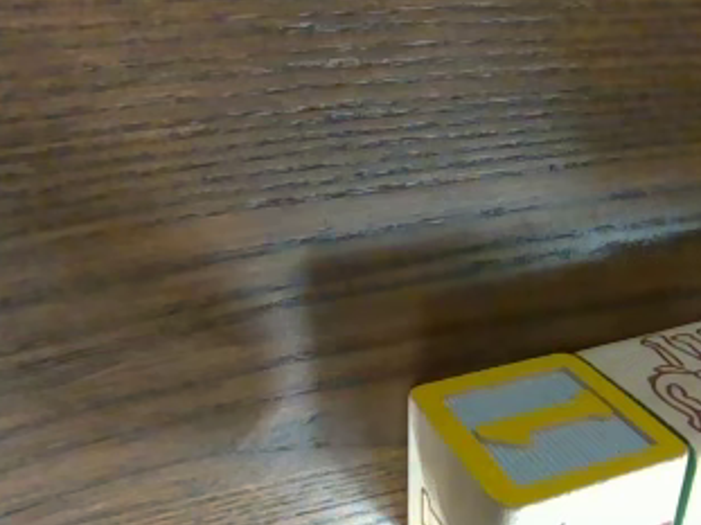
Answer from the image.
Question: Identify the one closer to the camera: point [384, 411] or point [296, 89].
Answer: point [296, 89]

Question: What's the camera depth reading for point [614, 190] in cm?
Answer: 11.1

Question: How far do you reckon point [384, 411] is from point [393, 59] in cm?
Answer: 5.1

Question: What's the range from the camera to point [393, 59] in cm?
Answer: 9.3

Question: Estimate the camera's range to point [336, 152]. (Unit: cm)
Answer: 9.4

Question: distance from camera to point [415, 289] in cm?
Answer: 10.5

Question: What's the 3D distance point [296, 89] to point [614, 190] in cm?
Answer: 5.2

